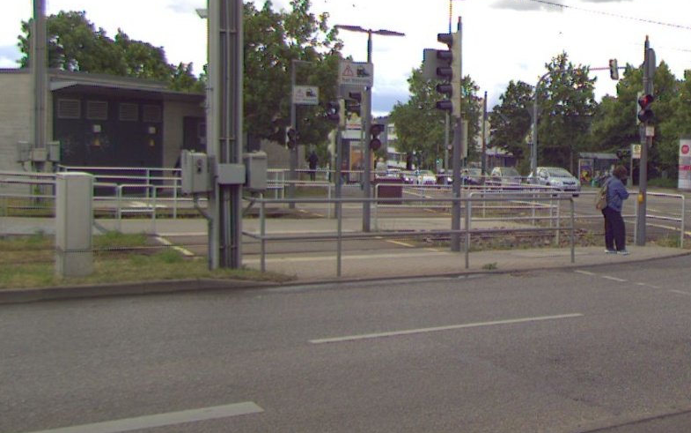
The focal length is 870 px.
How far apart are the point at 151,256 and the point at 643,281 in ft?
22.8

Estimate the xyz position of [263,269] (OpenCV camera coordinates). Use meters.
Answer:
(-0.96, 0.62, 11.10)

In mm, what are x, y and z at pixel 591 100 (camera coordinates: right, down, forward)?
(21538, -9699, 73648)

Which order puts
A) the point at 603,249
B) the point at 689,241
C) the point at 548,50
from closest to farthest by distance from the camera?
the point at 603,249 → the point at 689,241 → the point at 548,50

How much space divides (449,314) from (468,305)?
0.56m

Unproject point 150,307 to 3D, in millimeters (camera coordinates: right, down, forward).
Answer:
(-1846, 842, 9003)

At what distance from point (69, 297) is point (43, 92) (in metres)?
20.3

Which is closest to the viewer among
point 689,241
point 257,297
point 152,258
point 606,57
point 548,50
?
point 257,297

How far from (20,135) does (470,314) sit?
23.6 m

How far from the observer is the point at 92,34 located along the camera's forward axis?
53169mm

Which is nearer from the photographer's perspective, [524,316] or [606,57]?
[524,316]

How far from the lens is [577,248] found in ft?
47.2

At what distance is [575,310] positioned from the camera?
8.58 meters

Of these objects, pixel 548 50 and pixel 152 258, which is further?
pixel 548 50

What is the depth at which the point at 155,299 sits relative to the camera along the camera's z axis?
9545 millimetres

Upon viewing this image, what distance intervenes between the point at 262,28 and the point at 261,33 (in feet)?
1.80

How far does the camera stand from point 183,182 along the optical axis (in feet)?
37.5

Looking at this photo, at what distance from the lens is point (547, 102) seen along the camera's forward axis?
241ft

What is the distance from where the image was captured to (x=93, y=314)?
864cm

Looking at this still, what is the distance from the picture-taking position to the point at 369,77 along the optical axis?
18194 millimetres

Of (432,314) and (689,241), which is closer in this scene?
(432,314)

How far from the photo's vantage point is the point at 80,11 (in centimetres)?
5329

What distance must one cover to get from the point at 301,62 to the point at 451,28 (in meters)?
17.2
